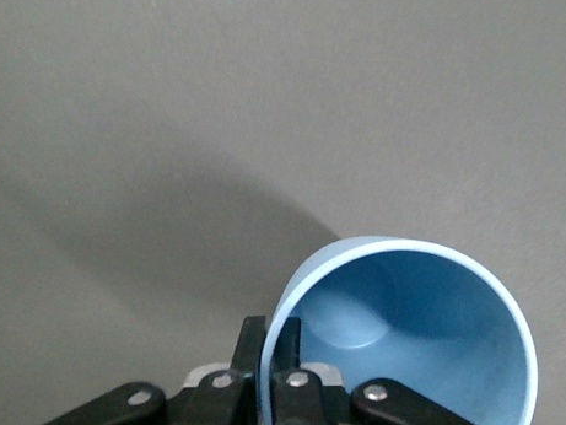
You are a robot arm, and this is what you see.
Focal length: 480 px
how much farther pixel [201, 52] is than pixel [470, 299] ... 6.9 cm
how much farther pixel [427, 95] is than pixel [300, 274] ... 8.7 cm
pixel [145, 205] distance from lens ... 24.5 cm
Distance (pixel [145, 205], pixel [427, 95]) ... 16.1 cm
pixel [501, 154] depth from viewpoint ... 26.3 cm
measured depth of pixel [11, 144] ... 23.4 cm
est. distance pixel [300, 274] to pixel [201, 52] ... 13.3 cm
